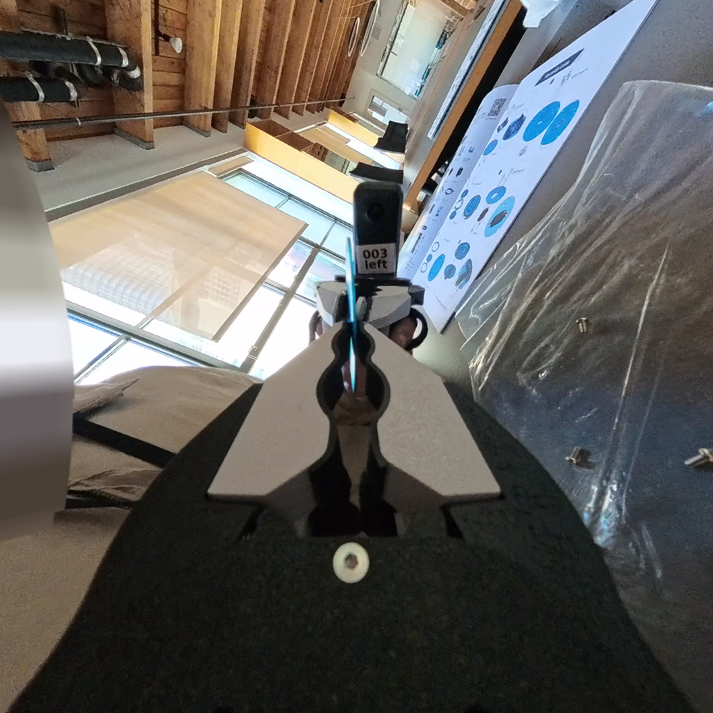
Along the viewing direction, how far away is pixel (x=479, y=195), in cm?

37.4cm

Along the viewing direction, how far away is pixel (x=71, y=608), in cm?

16.6cm

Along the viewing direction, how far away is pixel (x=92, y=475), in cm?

21.7cm

